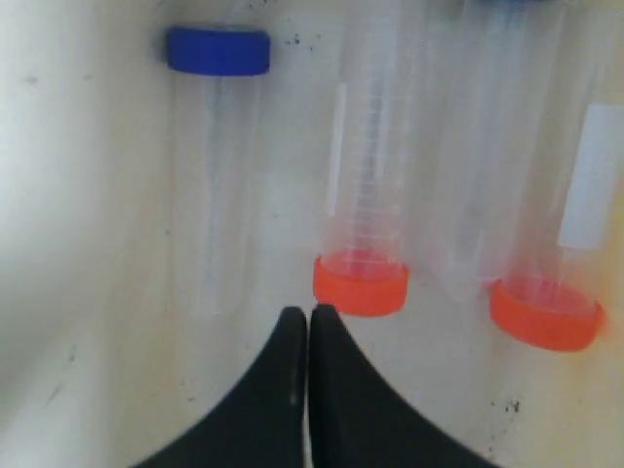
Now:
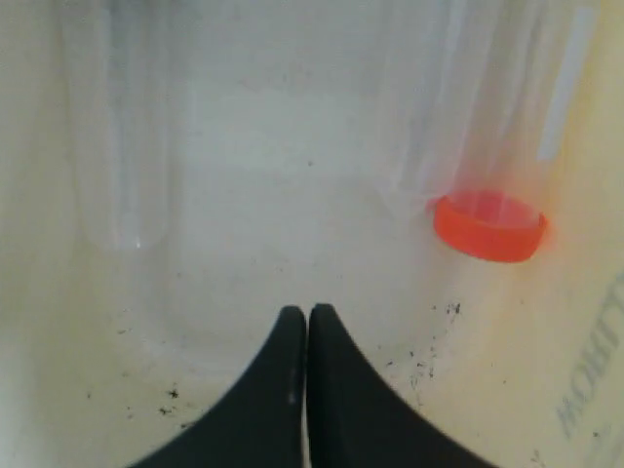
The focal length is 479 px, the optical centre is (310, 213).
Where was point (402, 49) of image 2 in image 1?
[458, 148]
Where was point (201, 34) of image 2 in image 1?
[285, 133]
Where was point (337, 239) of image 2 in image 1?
[395, 317]
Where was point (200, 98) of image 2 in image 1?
[280, 185]
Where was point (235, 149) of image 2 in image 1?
[306, 229]
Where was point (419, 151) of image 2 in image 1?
[475, 239]
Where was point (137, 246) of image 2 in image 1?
[214, 311]
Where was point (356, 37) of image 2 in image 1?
[416, 138]
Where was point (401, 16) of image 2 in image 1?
[457, 121]
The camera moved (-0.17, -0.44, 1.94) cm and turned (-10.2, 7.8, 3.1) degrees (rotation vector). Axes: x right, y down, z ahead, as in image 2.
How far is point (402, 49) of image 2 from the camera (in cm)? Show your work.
In image 1: (458, 148)
Lens distortion: small
With the camera's turn undone = (458, 148) rotated by (10.2, -7.8, -3.1) degrees = (388, 55)
Disparity in x = 388 - 402 = -14 px
Pixels from centre = 388 - 310 = 78 px
Depth = (focal length · move right - pixels from centre · move ahead) / disparity = (479 · (-0.17) - 78 · 1.94) / (-14) = (-81.43 - 151.32) / (-14) = -232.75 / (-14) = 16.6 cm
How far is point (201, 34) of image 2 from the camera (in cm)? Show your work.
In image 1: (285, 133)
Lens distortion: small
With the camera's turn undone = (285, 133) rotated by (10.2, -7.8, -3.1) degrees = (209, 43)
Disparity in y = 43 - 34 = 9 px, too small to triangulate
Depth ≈ 15.6 cm
